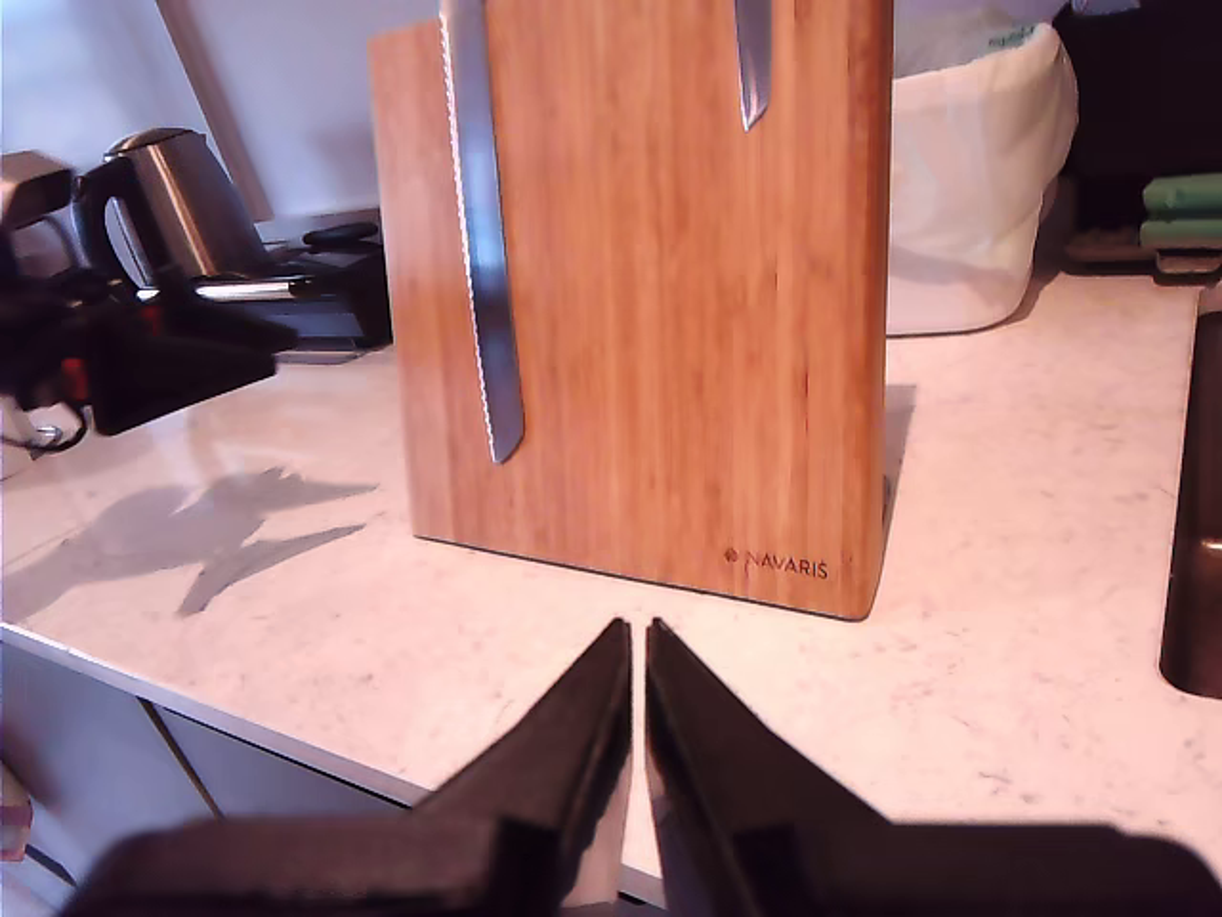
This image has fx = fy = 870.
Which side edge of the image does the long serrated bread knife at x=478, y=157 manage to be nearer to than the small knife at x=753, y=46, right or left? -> left
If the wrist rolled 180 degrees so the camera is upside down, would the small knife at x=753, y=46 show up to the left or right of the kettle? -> left
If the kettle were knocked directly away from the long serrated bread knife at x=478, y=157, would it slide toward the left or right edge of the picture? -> left
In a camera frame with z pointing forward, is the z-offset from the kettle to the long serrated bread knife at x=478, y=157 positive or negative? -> negative
